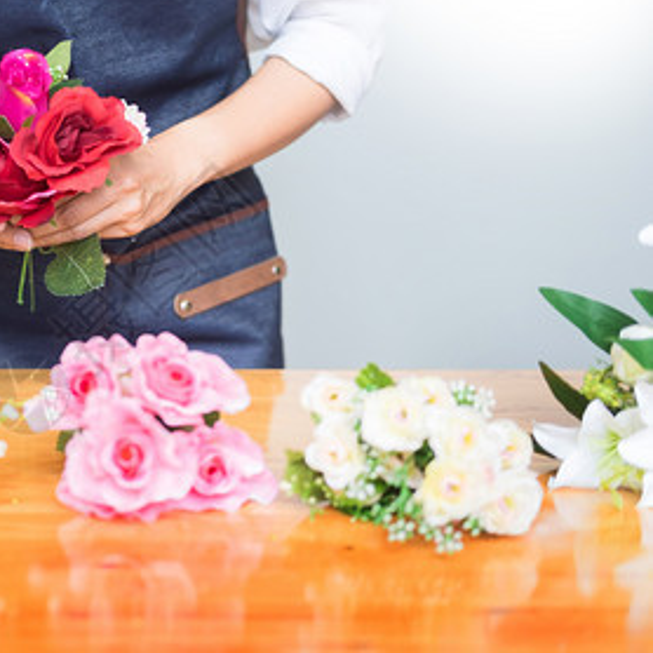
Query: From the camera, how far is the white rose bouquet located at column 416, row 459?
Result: about 4.8 ft
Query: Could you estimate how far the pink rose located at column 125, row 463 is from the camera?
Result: about 4.9 ft
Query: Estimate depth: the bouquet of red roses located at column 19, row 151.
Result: about 5.2 ft
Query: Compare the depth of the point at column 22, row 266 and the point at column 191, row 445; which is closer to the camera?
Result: the point at column 191, row 445
